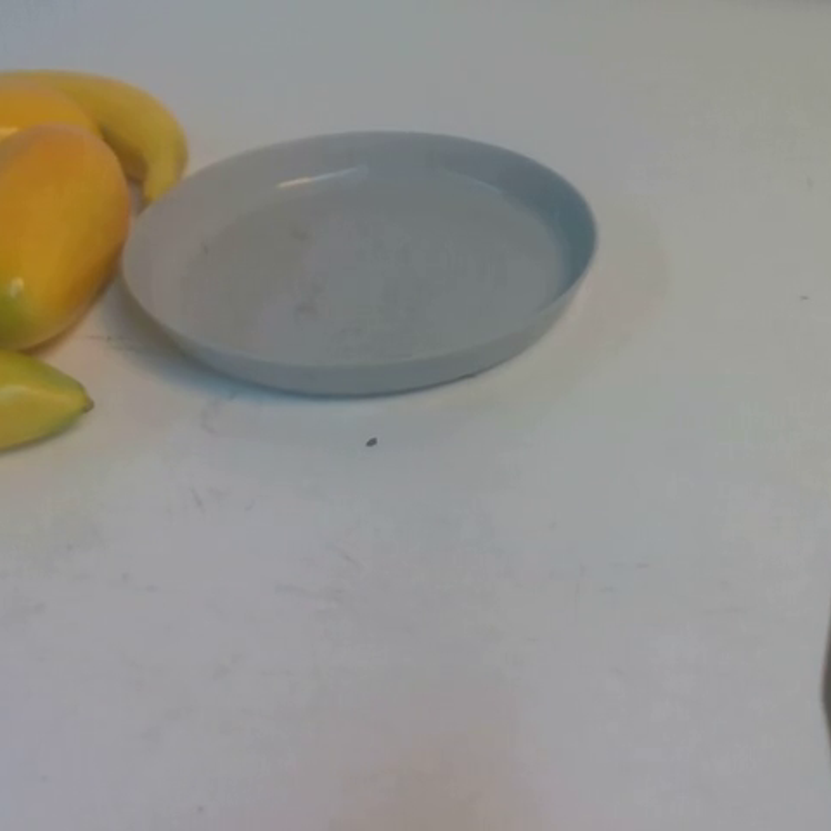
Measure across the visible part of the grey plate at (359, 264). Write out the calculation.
True size ≈ 19.0 cm
Edges: (123, 264), (587, 264)
Apparent size = 587 - 123 = 464 px
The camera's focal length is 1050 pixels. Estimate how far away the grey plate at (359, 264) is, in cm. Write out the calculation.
Distance = focal length · true size / apparent size = 1050 · 19.0 / 464 = 43.0 cm
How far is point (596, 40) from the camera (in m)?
0.682
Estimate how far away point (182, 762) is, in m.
0.274
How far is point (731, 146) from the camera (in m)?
0.564
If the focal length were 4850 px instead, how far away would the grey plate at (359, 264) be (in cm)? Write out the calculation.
Distance = focal length · true size / apparent size = 4850 · 19.0 / 464 = 198.6 cm
